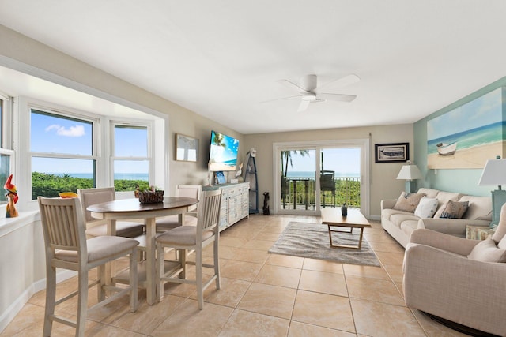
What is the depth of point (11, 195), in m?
1.931
